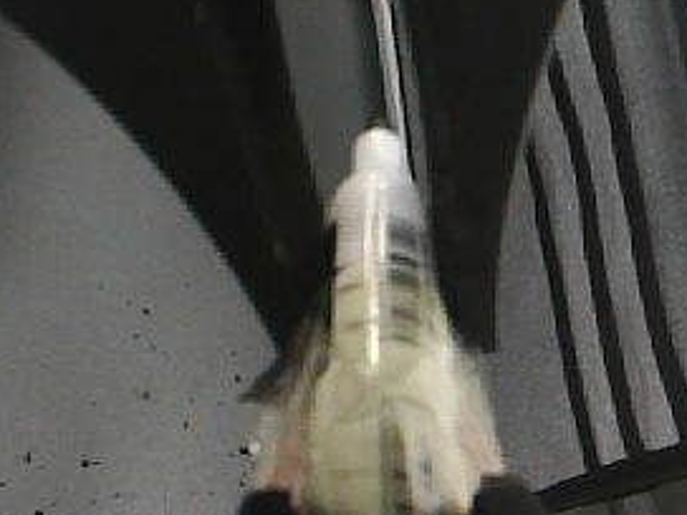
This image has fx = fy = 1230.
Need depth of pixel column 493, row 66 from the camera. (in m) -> I'd estimate 0.119 metres.
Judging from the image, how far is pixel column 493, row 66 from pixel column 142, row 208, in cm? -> Estimated: 105.2 centimetres.
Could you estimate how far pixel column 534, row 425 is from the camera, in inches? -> About 22.3 inches from the camera.
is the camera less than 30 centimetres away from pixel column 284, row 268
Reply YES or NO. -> YES
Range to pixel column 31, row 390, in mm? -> Approximately 1077 millimetres.
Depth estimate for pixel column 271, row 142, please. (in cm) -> It's roughly 12.9 centimetres from the lens.
